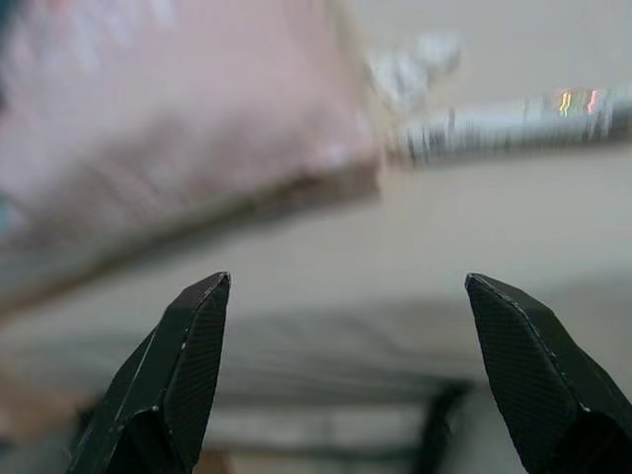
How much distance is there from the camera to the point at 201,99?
0.213m

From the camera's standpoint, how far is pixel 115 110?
0.671ft

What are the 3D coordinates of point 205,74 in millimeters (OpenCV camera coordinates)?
(-61, -87, 222)

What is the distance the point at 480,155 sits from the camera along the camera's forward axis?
230mm

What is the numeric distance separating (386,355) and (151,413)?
175 millimetres

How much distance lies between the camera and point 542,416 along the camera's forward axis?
2.99 inches

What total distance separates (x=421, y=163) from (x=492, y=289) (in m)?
0.153

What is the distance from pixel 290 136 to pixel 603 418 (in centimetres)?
18.9

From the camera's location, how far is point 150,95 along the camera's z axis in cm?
20.9

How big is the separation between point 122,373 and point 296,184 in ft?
0.537

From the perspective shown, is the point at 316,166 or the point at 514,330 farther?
the point at 316,166

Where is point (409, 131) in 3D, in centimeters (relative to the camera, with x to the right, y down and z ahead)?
(6.1, -6.5, 26.3)

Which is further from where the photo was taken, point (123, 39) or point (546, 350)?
point (123, 39)

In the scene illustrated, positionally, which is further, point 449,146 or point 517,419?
point 449,146

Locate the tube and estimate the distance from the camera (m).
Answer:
(513, 124), 0.236 m

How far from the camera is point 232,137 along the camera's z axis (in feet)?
0.685

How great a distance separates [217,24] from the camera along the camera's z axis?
0.244 m

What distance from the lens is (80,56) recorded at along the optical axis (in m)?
0.222
